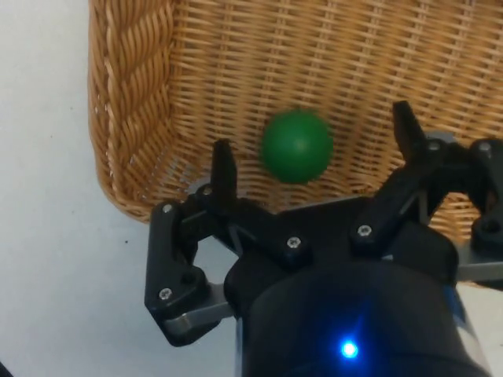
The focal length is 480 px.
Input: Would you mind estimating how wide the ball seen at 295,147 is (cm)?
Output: 4.3 cm
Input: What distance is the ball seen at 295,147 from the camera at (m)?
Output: 0.279 m
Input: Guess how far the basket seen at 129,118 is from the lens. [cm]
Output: 26.8 cm
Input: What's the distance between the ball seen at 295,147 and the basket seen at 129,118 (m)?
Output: 0.096 m
